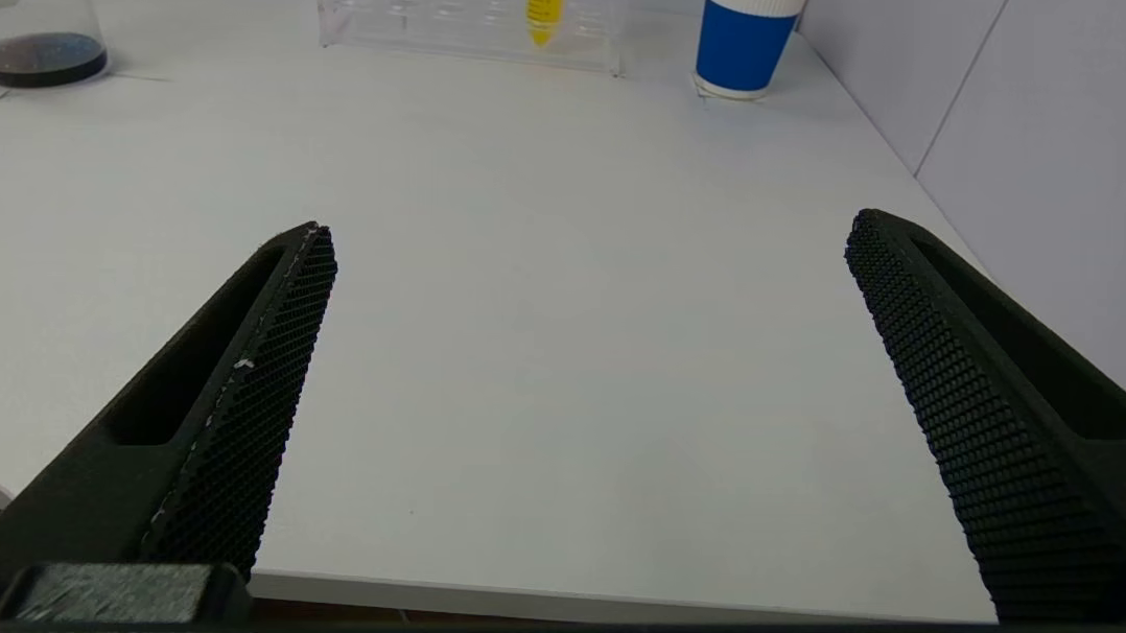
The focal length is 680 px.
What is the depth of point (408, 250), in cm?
34.1
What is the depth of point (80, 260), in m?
0.31
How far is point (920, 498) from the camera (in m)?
0.25
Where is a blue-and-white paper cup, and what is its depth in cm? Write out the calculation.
Position in the image: (754, 7)
Edge pixels: (703, 19), (787, 36)
Size in the image = sqrt((787 - 703)^2 + (36 - 19)^2) = 86 px
True size ≈ 6.2 cm
Distance = focal length * true size / size in the image = 680 * 6.2 / 86 = 49.0 cm
